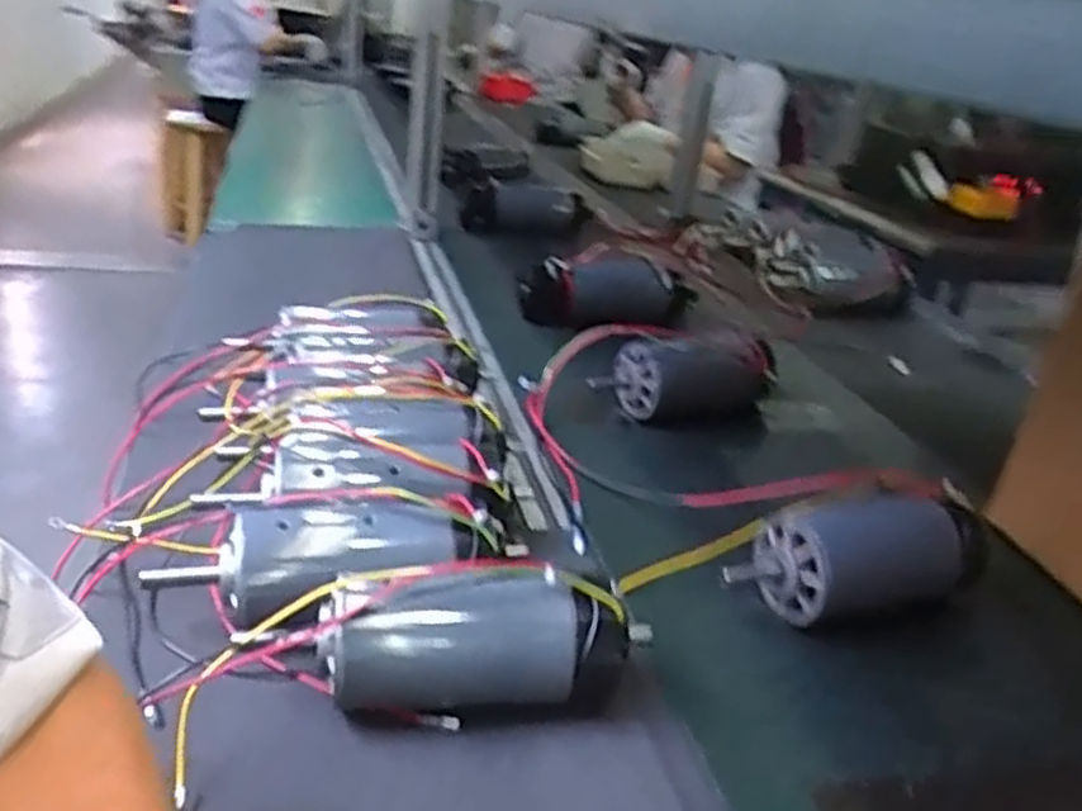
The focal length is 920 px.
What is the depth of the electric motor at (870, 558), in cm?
67.9
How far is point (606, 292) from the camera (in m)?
1.150
